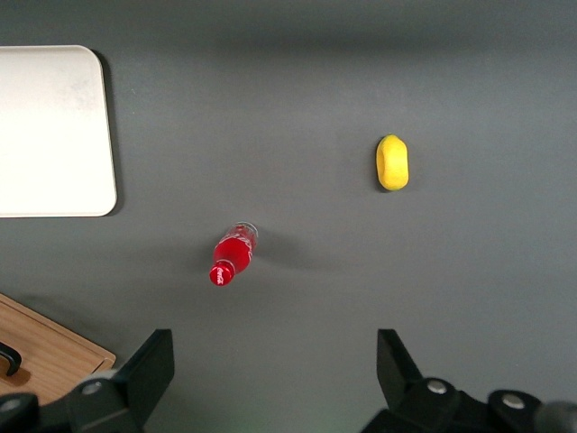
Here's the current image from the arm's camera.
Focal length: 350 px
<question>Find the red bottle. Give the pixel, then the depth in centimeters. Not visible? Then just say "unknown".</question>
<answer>(232, 253), 46 cm</answer>
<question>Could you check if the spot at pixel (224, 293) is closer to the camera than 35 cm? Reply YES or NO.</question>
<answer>NO.</answer>
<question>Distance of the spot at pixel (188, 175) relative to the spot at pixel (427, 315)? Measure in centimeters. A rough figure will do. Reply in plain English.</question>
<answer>Looks like 49 cm.</answer>
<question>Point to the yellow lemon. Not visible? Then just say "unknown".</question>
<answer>(392, 163)</answer>
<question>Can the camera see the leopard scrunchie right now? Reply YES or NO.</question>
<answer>NO.</answer>
